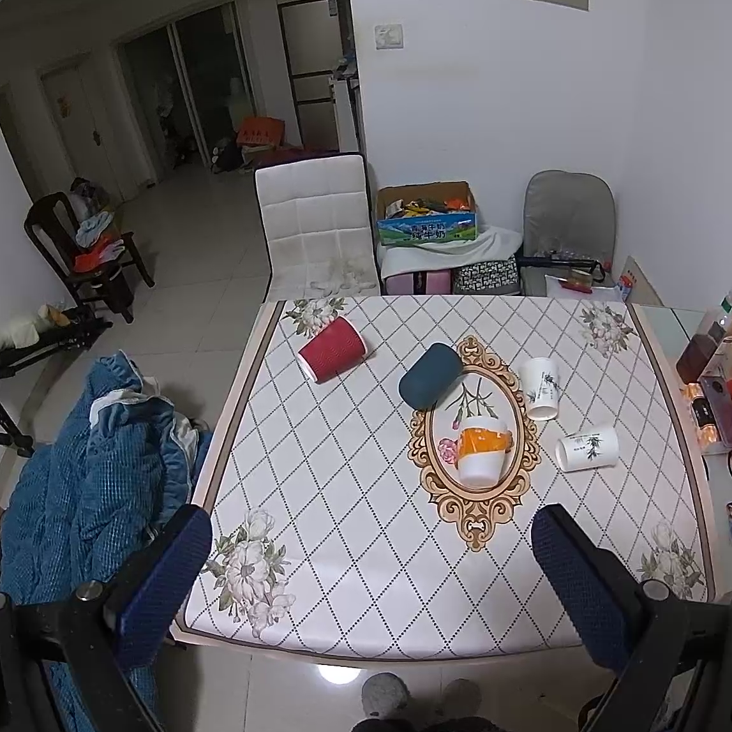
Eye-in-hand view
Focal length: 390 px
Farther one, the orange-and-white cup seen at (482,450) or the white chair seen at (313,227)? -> The white chair.
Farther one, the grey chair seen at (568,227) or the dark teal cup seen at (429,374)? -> The grey chair.
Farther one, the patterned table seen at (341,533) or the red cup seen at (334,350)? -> The red cup.
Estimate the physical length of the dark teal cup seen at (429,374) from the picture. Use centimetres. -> 12 cm.
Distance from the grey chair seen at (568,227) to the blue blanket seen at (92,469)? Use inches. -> 73 in.
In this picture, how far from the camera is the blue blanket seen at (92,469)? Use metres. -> 0.89 m.
